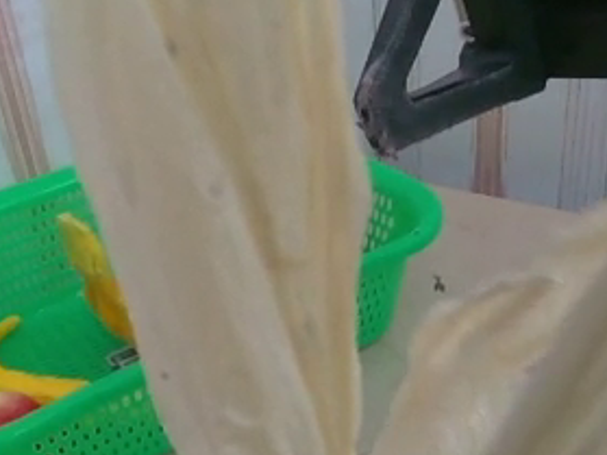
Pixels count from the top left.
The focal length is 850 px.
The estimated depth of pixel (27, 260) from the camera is 642 mm.
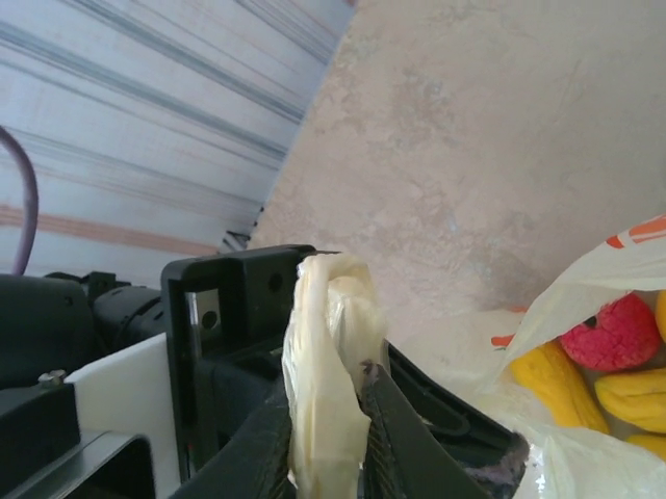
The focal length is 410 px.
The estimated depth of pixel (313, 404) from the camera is 74 mm.
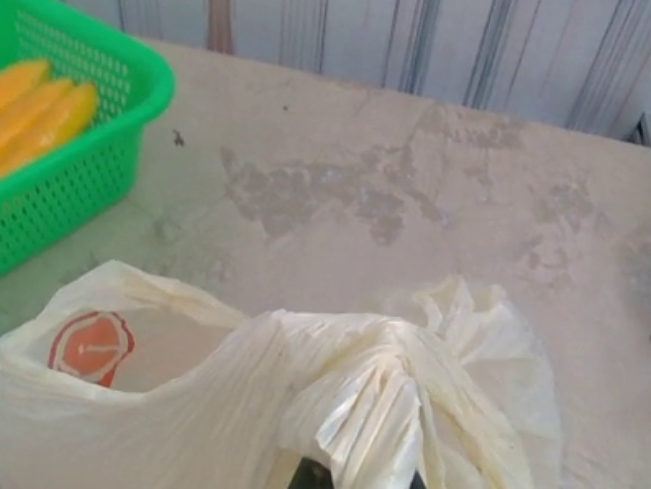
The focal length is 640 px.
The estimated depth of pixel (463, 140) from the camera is 600 mm.
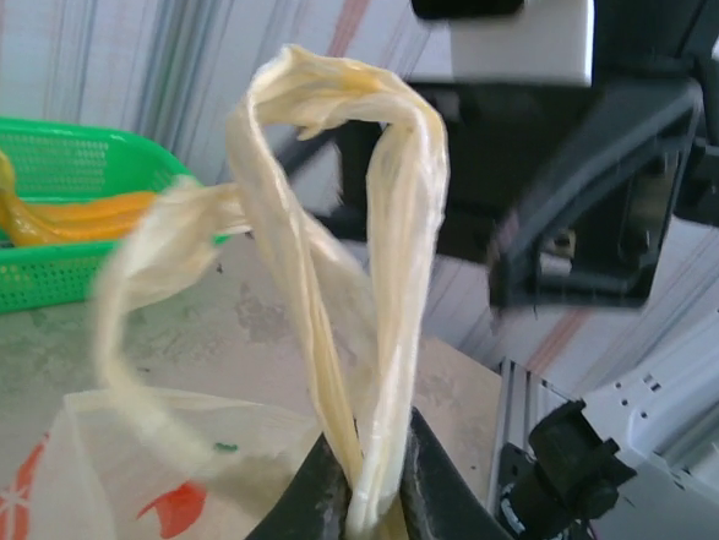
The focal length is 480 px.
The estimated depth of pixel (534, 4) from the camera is 154 mm.
